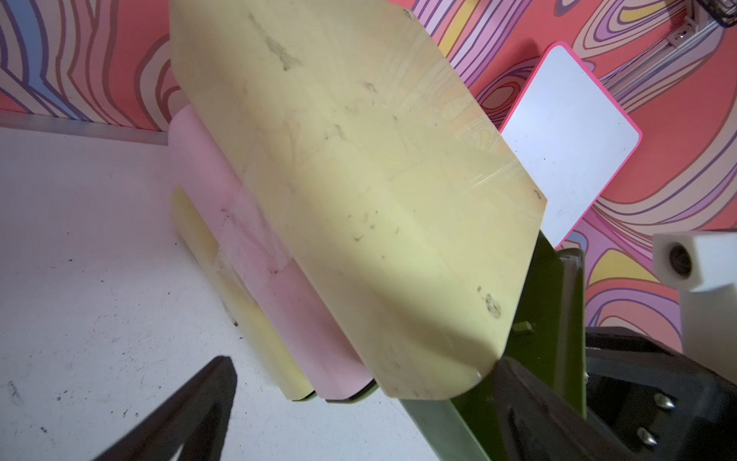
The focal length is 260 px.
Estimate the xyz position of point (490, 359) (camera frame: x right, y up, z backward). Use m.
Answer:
(0.044, -0.046, -0.095)

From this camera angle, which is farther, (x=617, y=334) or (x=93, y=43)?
(x=93, y=43)

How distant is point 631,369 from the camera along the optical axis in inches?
5.77

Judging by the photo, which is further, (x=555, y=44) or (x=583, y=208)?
(x=583, y=208)

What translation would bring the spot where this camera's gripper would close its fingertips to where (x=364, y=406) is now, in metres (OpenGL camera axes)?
(-0.006, -0.134, -0.186)

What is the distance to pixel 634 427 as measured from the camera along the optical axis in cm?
15.0

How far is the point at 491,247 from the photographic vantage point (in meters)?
0.123

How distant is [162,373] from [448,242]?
0.249 m

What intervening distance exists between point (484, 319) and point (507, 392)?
23mm

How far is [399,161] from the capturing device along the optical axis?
0.363 feet

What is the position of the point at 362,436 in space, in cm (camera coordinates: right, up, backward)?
(-0.8, -20.4, -26.7)

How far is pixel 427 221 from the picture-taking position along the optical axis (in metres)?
0.104

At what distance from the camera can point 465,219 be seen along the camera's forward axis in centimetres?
12.0

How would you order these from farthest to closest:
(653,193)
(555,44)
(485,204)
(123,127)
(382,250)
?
(653,193)
(555,44)
(123,127)
(485,204)
(382,250)

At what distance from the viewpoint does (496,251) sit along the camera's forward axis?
0.124 m

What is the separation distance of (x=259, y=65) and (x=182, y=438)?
117mm

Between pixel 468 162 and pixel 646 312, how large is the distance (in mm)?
681

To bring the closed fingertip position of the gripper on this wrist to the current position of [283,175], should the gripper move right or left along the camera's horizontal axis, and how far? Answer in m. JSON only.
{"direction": "left", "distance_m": 0.036}

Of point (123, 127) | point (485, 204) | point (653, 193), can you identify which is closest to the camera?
point (485, 204)

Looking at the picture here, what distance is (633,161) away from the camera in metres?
0.544

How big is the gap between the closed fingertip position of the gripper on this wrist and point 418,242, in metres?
0.048

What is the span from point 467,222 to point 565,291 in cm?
13.0

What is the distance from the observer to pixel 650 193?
526 millimetres

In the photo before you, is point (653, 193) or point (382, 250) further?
point (653, 193)

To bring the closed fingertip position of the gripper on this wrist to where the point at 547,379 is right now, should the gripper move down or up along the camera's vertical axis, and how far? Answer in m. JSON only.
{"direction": "down", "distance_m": 0.026}

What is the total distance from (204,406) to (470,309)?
3.66 inches

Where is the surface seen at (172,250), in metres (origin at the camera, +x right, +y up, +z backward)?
(-0.192, -0.022, -0.250)
